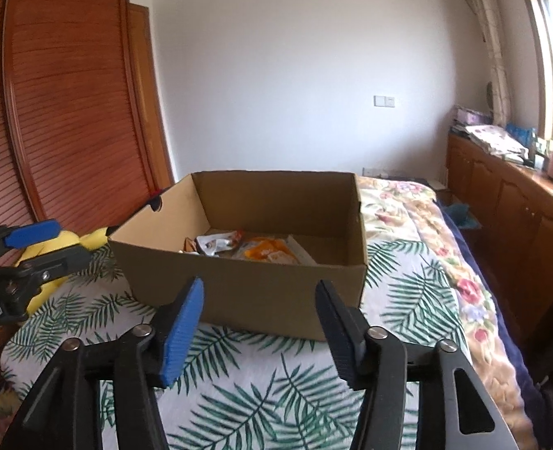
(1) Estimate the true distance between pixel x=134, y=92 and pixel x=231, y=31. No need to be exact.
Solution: A string stretched from pixel x=134, y=92 to pixel x=231, y=31 would measure 1124 mm.
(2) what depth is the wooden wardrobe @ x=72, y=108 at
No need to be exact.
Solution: The wooden wardrobe @ x=72, y=108 appears at a camera distance of 702 mm.
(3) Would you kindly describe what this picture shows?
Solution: Black robot grippers are in front of an open cardboard box holding a few packaged items, set on a leaf-patterned cloth in a room with wooden furniture and a pale wall.
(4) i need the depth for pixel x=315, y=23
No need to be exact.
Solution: Pixel x=315, y=23 lies at roughly 1480 mm from the camera.
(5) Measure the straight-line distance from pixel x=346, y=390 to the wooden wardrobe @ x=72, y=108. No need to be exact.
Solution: Between pixel x=346, y=390 and the wooden wardrobe @ x=72, y=108, the distance is 1209 mm.
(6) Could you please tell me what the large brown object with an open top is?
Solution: A cardboard box
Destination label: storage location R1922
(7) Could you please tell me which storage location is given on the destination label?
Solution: The storage location given is R1922.
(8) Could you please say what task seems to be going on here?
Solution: The robot's grippers seem to be placing packaged items into a box or taking them out of it.
